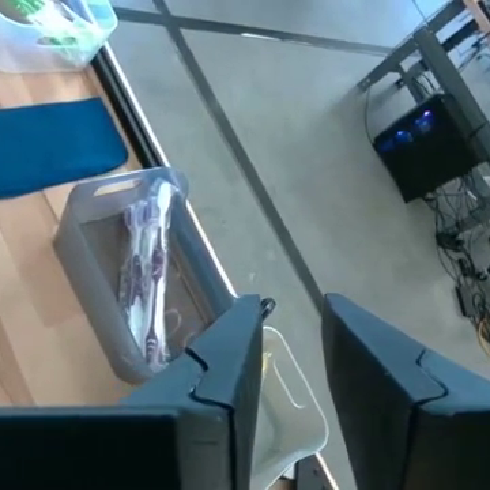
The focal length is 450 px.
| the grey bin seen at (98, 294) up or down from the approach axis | down |
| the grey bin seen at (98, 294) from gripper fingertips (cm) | 35.0 |
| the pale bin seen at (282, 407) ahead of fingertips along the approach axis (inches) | 11.8 |
